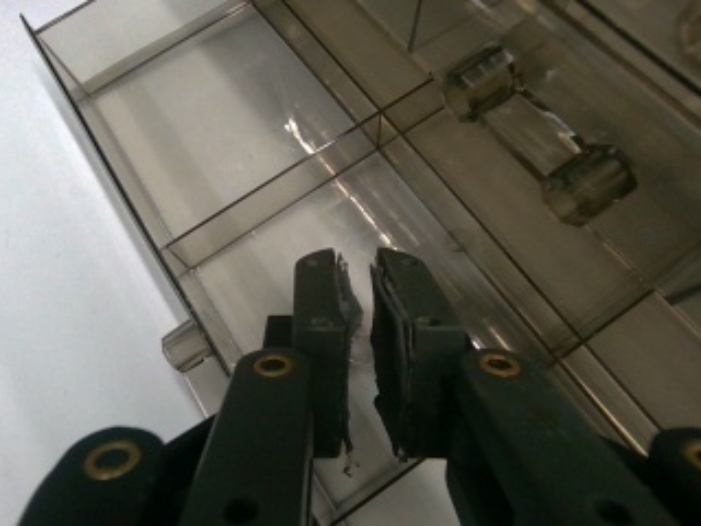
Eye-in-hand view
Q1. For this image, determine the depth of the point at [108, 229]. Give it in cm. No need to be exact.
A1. 13 centimetres

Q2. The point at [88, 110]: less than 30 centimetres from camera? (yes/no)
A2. Yes

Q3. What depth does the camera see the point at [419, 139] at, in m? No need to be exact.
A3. 0.14 metres

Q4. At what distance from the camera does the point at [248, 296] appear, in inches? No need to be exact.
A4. 5 inches

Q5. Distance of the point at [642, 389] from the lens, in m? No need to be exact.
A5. 0.12 metres

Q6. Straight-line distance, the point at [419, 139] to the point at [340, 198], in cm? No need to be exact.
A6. 3 centimetres

